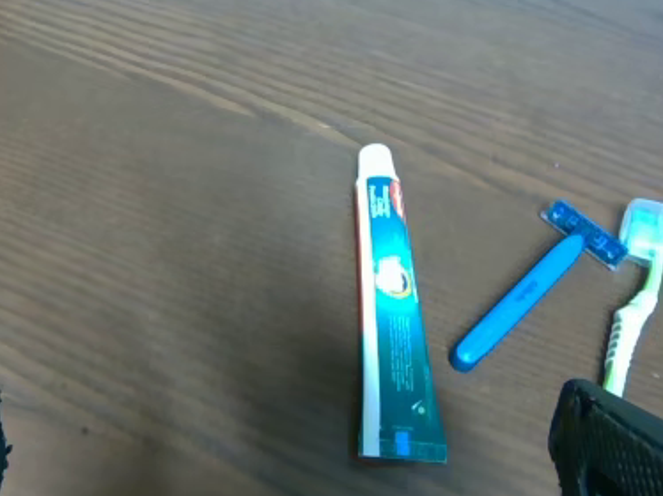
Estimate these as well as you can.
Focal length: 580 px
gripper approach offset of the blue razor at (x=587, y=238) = 17.4 centimeters
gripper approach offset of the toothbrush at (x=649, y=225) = 17.9 centimeters
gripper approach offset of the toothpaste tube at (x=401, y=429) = 8.2 centimeters
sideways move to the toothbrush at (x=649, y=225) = right: 18.9 centimeters
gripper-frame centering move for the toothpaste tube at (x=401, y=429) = right: 5.0 centimeters, down: 9.1 centimeters
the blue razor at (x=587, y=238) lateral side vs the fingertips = right
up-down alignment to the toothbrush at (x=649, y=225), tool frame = down: 5.7 centimeters
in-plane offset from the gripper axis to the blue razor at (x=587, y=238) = right: 15.6 centimeters, down: 6.2 centimeters
